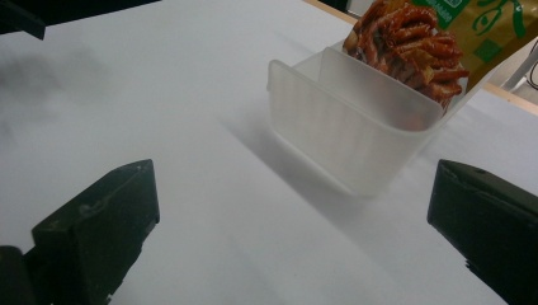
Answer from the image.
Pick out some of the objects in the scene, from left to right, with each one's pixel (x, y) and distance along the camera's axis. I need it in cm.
- translucent plastic container: [357, 122]; 18.5 cm
- snack food bag: [440, 50]; 23.5 cm

